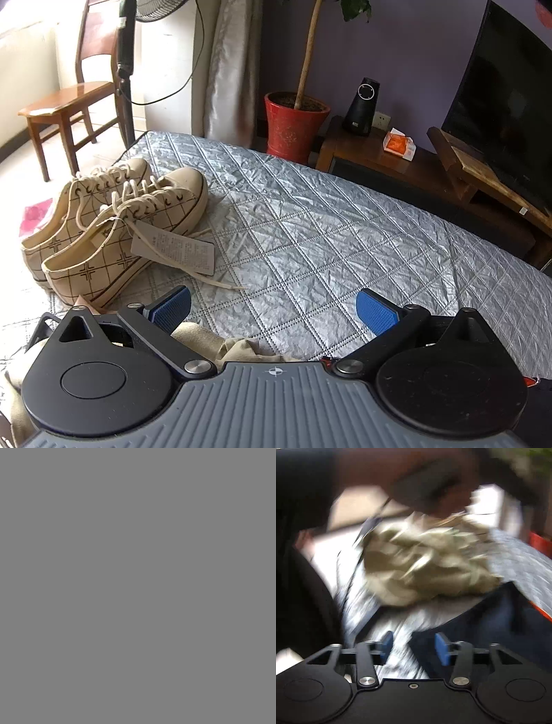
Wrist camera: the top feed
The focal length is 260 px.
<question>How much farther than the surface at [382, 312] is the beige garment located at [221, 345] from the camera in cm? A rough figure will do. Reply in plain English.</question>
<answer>Depth difference is 8 cm.</answer>
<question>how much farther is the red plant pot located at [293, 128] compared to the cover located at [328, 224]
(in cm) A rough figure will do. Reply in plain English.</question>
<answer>It's 47 cm deeper.</answer>
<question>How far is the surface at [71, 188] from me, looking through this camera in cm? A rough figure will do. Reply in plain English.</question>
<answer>Estimated at 25 cm.</answer>
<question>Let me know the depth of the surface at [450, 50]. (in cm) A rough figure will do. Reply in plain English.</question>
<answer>Somewhere near 76 cm.</answer>
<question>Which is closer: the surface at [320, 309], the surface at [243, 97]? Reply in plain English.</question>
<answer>Going with the surface at [320, 309].</answer>
